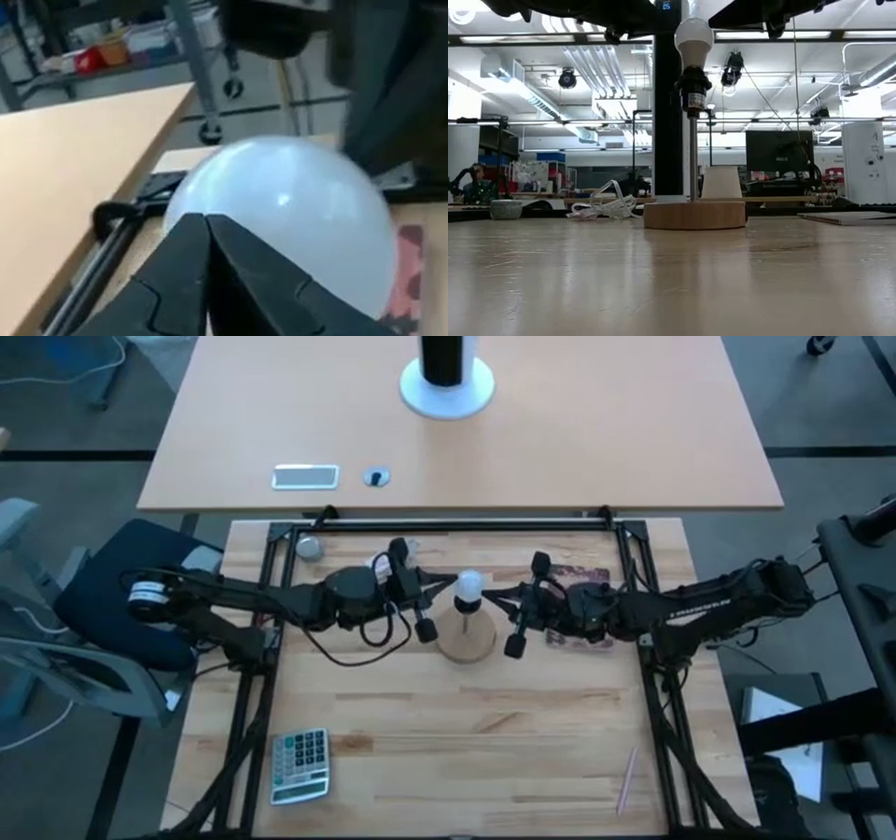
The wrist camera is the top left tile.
Give the depth of the bulb at (290, 213) relative to the camera.
A) 13.4 cm
B) 6.2 cm
Answer: A)
What distance separates the spot at (137, 3) from the camera?
A) 176.6 cm
B) 445.4 cm
C) 707.4 cm
D) 280.4 cm
Answer: D)
Is the spot at (442, 82) less than 39 cm from the camera?
A) No
B) Yes
Answer: B)
Checking: how far is the spot at (114, 137) from my camera right now?
A) 94.2 cm
B) 60.4 cm
Answer: A)
Now determine: the spot at (145, 98) or the spot at (397, 233), which is farther from the camera?
A) the spot at (145, 98)
B) the spot at (397, 233)
Answer: A)
How much distance lies between the spot at (114, 137) and the bulb at (290, 213), point to point?
A) 43.3 cm
B) 84.2 cm
Answer: B)
Estimate the real-world distance between the spot at (137, 3) and the spot at (145, 98).
A) 190.1 cm
B) 92.3 cm
Answer: A)
